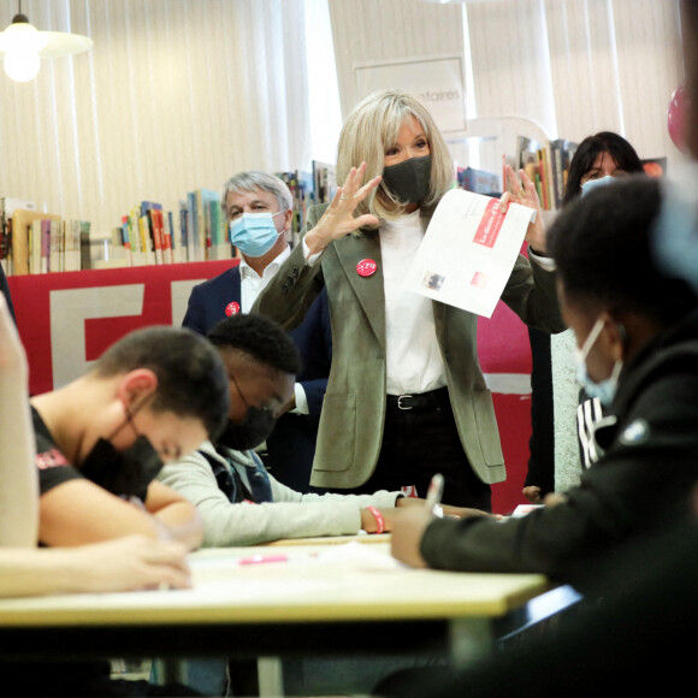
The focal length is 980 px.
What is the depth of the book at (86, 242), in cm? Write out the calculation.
Opposite edges: (85, 221), (86, 269)
True size: about 24.9 cm
Size in the image = sqrt((86 - 85)^2 + (269 - 221)^2) = 48 px
Distance from the camera = focal length * true size / size in the image = 980 * 24.9 / 48 = 508.4 cm
